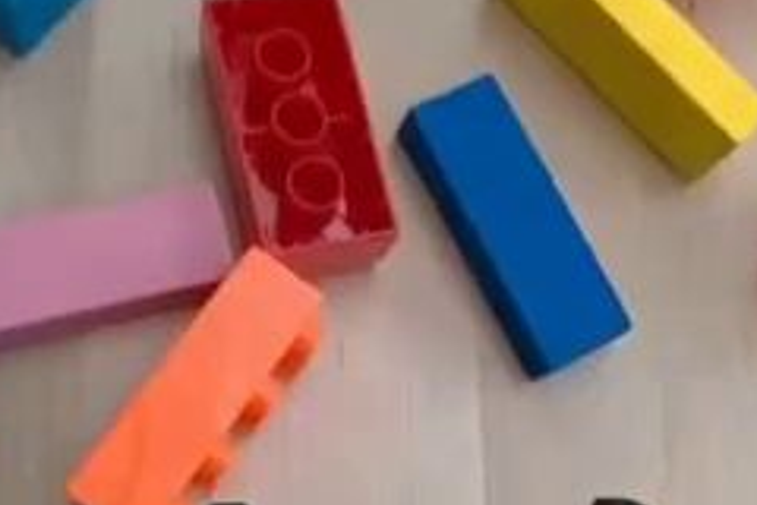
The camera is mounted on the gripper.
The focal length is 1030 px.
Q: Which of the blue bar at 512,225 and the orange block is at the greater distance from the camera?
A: the blue bar
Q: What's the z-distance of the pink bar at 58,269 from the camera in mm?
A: roughly 225 mm
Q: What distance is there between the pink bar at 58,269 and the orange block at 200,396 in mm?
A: roughly 47 mm
